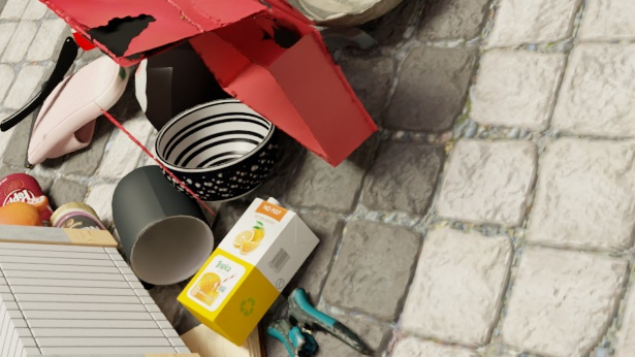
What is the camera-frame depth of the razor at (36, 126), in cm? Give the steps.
Opposite edges: (56, 86), (33, 167)
Physical size parallel to the image plane ≈ 11.6 cm
Apparent size = √((56 − 33)² + (167 − 86)²) = 84 px
Focal length ≈ 950 px
Distance = focal length × physical size / apparent size = 950 × 11.6 / 84 = 131.2 cm
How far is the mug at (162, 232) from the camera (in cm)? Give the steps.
Opposite edges: (131, 171), (186, 280)
Physical size parallel to the image plane ≈ 12.2 cm
Apparent size = √((186 − 131)² + (280 − 171)²) = 122 px
Distance = focal length × physical size / apparent size = 950 × 12.2 / 122 = 95.0 cm
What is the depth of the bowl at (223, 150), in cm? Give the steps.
Opposite edges: (153, 151), (278, 151)
Physical size parallel to the image plane ≈ 12.2 cm
Apparent size = 278 − 153 = 125 px
Distance = focal length × physical size / apparent size = 950 × 12.2 / 125 = 92.7 cm
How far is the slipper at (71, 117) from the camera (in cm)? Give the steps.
Opposite edges: (107, 55), (34, 165)
Physical size parallel to the image plane ≈ 16.9 cm
Apparent size = √((107 − 34)² + (165 − 55)²) = 132 px
Distance = focal length × physical size / apparent size = 950 × 16.9 / 132 = 121.6 cm
